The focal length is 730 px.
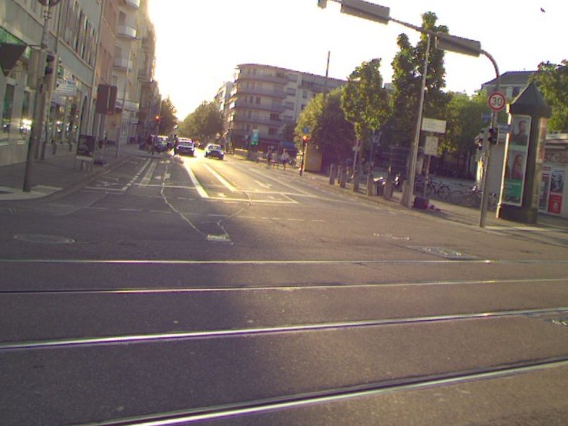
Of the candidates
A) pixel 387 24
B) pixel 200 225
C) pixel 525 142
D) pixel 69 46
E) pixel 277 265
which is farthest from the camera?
pixel 69 46

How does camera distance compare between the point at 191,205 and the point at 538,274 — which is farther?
the point at 191,205

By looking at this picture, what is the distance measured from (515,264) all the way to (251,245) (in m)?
5.39

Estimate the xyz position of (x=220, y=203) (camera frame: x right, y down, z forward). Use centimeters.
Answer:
(-190, -31, 2175)

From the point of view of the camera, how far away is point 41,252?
29.4ft

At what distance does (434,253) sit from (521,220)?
1544 cm

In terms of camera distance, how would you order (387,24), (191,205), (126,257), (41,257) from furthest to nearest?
1. (387,24)
2. (191,205)
3. (126,257)
4. (41,257)

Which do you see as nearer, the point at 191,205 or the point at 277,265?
the point at 277,265

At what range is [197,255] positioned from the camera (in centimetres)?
1032

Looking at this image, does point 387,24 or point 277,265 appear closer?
point 277,265

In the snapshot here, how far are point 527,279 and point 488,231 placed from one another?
11.1 metres

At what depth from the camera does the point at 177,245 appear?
438 inches

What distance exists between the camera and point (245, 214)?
739 inches

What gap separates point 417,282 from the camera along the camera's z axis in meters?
10.2

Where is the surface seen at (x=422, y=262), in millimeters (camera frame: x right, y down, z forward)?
(2389, 795, 12671)

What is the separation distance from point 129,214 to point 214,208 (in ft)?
14.8

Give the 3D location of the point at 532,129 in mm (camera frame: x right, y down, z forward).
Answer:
(9578, -3143, 27974)

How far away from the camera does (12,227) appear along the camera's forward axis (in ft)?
36.4

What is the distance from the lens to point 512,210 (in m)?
28.3

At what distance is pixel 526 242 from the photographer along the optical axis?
20.7 m

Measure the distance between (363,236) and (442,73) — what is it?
18.8 metres

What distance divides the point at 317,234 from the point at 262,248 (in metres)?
3.63

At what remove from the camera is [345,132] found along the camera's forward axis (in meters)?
64.3
